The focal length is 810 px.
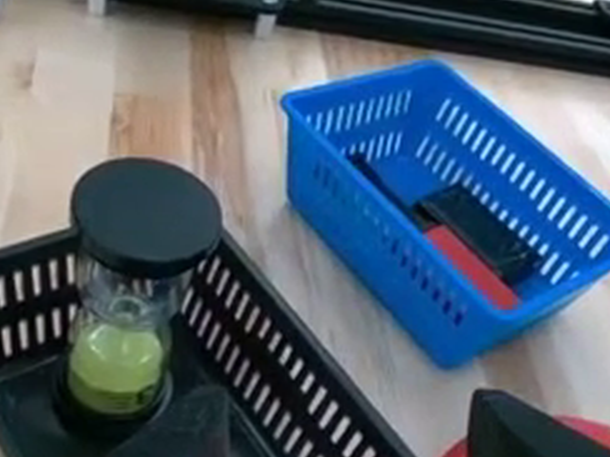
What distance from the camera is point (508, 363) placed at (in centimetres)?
37.9

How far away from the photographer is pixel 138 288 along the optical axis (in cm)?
25.3

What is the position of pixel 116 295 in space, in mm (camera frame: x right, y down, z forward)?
(-61, 22, 261)

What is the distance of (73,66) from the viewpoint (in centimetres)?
46.5

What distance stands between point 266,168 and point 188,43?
11.9cm

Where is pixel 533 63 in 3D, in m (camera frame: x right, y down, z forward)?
(0.164, -0.118, 0.602)

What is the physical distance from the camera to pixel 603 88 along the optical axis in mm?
604

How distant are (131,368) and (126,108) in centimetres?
20.3

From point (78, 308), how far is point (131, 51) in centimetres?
23.2

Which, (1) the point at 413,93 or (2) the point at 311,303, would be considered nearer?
(2) the point at 311,303

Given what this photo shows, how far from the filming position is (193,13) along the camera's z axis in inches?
21.11

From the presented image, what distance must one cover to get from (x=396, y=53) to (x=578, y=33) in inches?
6.59

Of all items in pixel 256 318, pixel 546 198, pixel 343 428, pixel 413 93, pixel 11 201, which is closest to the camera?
pixel 343 428

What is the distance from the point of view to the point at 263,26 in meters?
0.531

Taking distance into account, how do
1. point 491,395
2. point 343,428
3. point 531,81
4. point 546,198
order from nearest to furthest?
point 491,395 < point 343,428 < point 546,198 < point 531,81

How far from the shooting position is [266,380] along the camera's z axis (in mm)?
307

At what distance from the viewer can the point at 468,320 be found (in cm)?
33.8

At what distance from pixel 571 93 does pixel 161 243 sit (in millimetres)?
426

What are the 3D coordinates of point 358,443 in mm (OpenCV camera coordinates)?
(19, 75, 281)

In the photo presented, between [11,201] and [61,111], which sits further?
[61,111]

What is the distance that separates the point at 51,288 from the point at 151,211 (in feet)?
0.251

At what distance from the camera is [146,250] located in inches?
9.33

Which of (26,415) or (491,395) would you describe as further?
(26,415)
